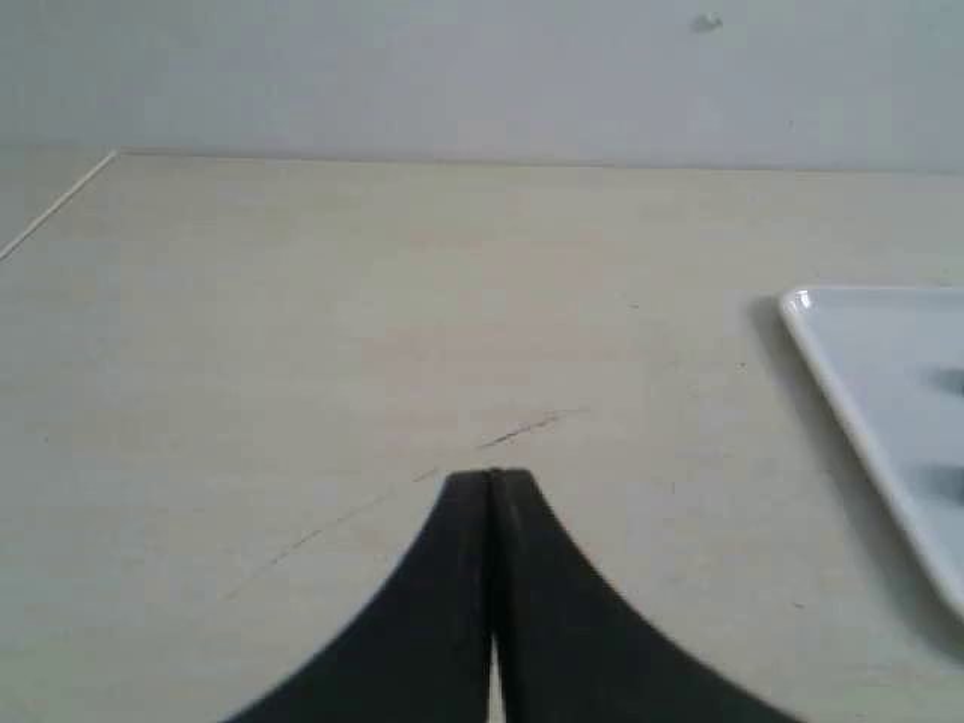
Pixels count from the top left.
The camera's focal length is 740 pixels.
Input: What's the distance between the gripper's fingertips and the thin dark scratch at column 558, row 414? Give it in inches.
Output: 11.1 inches
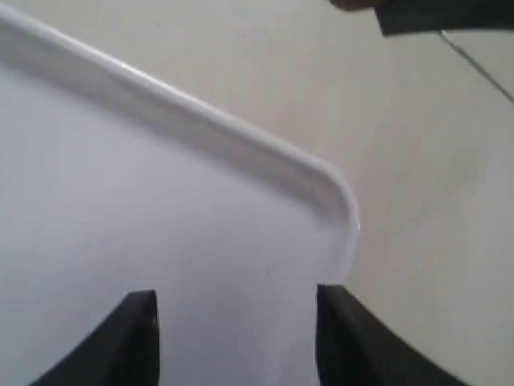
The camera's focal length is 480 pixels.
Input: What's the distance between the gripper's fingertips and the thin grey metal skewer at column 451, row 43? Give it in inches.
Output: 9.7 inches
